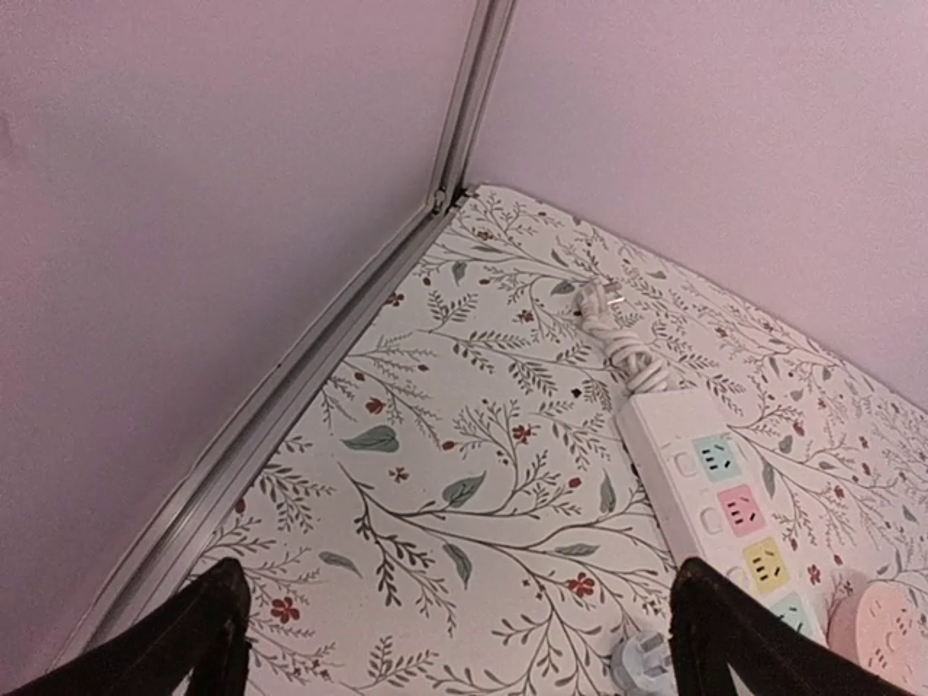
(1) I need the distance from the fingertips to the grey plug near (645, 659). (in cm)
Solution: Approximately 19.5 centimeters.
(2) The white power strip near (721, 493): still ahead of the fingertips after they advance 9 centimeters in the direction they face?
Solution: Yes.
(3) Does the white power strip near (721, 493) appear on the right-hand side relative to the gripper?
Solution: Yes.
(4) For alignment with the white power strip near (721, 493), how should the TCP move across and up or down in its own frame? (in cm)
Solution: Right by 17.1 centimeters and down by 12.4 centimeters.
